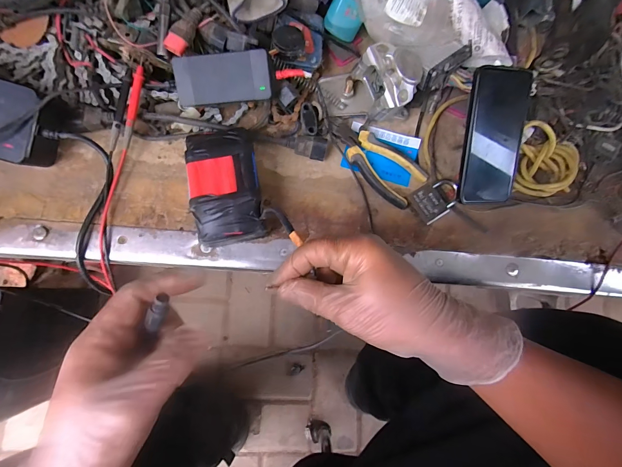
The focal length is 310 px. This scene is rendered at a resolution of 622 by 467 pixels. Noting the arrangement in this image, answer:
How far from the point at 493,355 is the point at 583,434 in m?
0.07

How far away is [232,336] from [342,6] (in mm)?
610

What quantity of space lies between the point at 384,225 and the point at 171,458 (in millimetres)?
445

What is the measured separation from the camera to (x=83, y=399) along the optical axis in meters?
0.17

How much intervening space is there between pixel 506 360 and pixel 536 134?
381 mm

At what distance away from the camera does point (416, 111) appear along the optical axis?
0.45m

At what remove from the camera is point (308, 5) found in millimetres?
407

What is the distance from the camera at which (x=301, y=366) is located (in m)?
0.66

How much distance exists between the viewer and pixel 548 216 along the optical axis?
1.403 ft

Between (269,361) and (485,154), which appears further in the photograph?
(269,361)

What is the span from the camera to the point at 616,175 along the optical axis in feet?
1.47

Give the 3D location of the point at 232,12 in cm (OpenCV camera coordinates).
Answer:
(-9.5, -26.8, 38.0)

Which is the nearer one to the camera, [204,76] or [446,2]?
[204,76]

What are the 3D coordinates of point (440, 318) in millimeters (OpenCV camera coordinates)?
(83, 54, 200)

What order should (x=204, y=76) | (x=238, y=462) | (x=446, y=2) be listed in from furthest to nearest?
(x=238, y=462) > (x=446, y=2) > (x=204, y=76)

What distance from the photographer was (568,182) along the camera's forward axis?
1.396 feet

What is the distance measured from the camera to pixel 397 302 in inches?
7.96

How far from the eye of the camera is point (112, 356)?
185 mm

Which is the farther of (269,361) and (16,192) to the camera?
(269,361)

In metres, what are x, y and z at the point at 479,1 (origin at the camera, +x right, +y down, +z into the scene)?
(0.226, -0.311, 0.420)

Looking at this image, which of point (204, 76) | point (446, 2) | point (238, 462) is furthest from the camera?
point (238, 462)

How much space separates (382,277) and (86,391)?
18.0 centimetres

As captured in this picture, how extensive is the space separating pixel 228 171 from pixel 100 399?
23.9 centimetres
